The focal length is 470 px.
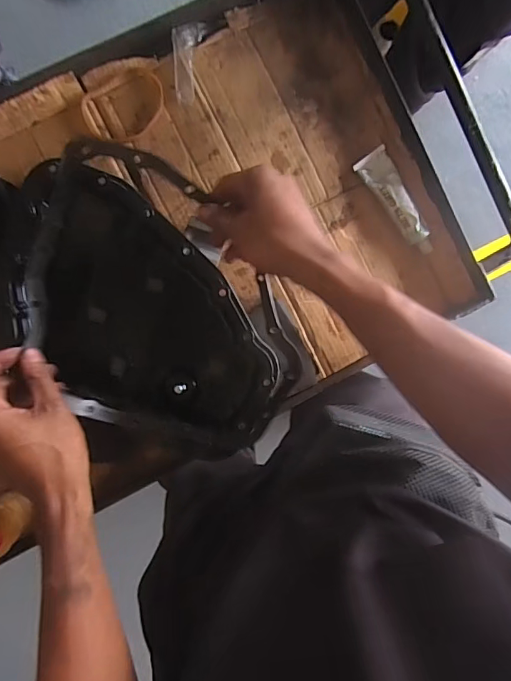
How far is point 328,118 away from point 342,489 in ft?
1.43

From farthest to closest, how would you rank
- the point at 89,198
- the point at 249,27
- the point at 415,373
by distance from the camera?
the point at 249,27 > the point at 89,198 > the point at 415,373

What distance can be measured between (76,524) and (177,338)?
234 mm

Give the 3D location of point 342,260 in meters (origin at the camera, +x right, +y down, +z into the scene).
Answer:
(0.072, -0.066, 0.388)

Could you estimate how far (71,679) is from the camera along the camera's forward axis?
1.099 feet

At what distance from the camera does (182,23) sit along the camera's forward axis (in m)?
0.54

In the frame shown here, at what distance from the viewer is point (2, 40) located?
1213 millimetres

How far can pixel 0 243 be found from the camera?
1.606 ft

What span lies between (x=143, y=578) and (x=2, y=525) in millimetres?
163

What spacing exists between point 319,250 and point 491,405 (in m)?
0.18

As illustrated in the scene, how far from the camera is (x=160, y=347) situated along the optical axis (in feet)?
1.81

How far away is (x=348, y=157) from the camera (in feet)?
1.89

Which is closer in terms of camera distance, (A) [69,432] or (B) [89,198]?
(A) [69,432]

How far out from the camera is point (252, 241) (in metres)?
0.41

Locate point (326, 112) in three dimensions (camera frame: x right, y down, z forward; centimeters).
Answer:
(8.7, -28.0, 57.4)

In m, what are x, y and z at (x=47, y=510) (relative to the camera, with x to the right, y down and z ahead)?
(-0.170, 0.138, 0.381)

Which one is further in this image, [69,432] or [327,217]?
[327,217]

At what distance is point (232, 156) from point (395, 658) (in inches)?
19.98

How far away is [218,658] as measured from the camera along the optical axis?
0.31 meters

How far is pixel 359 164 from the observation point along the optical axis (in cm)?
57.1

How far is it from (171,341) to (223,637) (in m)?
0.32

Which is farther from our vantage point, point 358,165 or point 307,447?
point 358,165

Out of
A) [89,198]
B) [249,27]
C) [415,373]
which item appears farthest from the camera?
[249,27]
